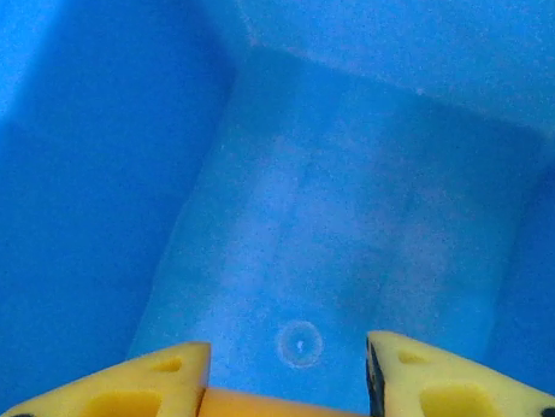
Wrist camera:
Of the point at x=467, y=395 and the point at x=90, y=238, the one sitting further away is the point at x=90, y=238.
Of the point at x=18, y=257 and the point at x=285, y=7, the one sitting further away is the point at x=285, y=7.
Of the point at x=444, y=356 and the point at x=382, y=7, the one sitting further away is the point at x=382, y=7.
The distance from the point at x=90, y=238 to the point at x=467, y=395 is 4 inches.
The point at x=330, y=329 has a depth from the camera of 7 inches.
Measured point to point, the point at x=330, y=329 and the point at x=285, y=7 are 5 inches apart.
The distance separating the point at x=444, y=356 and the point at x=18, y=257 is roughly 4 inches.
